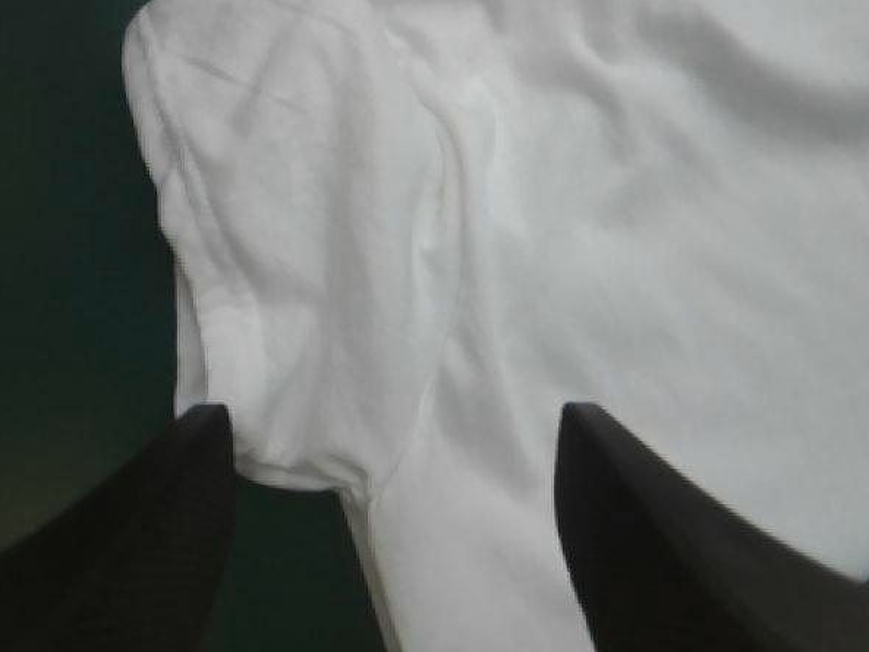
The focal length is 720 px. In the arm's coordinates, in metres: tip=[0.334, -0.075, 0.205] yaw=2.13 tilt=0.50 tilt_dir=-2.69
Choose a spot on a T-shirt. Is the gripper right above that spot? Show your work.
T-shirt: at (479, 189)
Where the gripper would land: (381, 414)
Gap right in the picture ≈ 0.036 m
Gap up in the picture ≈ 0.072 m
Picture right, in the arm's axes = (cos(yaw), sin(yaw)) = (cos(2.13), sin(2.13)) = (-0.531, 0.848)
Picture up, in the arm's axes = (-sin(yaw), cos(yaw)) = (-0.848, -0.531)
Move = gap right × picture right + gap up × picture up = 0.036 × (-0.531, 0.848) + 0.072 × (-0.848, -0.531) = (-0.080, -0.008) m
New position = tip + move = (0.334, -0.075) + (-0.080, -0.008) = (0.254, -0.083) m
Distance to move = √((-0.080)² + (-0.008)²) = 0.080 m
Lined up (within 0.02 m)? 0.080 ≥ 0.02, so no
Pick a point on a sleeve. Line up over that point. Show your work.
Sleeve: at (290, 139)
Where the gripper would land: (381, 414)
Gap right in the picture ≈ -0.026 m
Gap up in the picture ≈ 0.083 m
Picture right, in the arm's axes = (cos(yaw), sin(yaw)) = (cos(2.13), sin(2.13)) = (-0.531, 0.848)
Picture up, in the arm's axes = (-sin(yaw), cos(yaw)) = (-0.848, -0.531)
Move = gap right × picture right + gap up × picture up = -0.026 × (-0.531, 0.848) + 0.083 × (-0.848, -0.531) = (-0.057, -0.066) m
New position = tip + move = (0.334, -0.075) + (-0.057, -0.066) = (0.277, -0.141) m
Distance to move = √((-0.057)² + (-0.066)²) = 0.087 m
Lined up to begin with (within 0.02 m)? 0.087 ≥ 0.02, so no
